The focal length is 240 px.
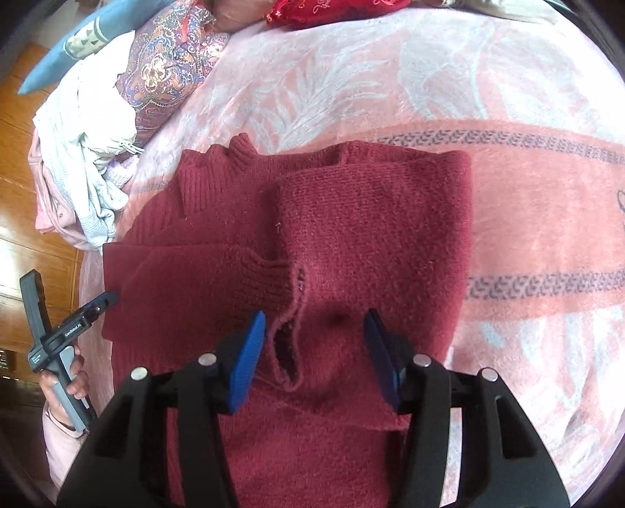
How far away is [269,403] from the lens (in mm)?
153

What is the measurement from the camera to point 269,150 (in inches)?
8.69

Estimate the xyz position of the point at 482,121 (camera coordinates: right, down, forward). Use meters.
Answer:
(0.130, -0.105, 0.132)

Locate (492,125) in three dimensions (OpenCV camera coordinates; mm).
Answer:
(137, -101, 127)

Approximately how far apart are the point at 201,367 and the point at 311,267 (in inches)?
3.45

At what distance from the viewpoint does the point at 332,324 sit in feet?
0.450

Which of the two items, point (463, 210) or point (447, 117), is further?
point (447, 117)

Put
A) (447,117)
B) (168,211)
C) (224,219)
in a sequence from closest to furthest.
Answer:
(447,117) < (224,219) < (168,211)

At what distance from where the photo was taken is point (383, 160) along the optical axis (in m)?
0.149

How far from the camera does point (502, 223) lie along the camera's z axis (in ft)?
0.380

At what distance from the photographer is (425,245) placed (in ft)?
0.396

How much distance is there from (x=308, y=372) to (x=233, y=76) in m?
0.448

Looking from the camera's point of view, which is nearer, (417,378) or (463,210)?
(417,378)

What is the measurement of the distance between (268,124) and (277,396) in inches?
10.24

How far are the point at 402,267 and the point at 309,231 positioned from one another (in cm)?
5.9

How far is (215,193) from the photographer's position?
0.724ft

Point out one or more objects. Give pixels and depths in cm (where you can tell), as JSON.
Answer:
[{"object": "sleeve", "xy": [219, 281]}, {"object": "cuff", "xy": [274, 274], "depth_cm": 14.6}]

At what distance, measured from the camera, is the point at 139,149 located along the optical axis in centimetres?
30.4
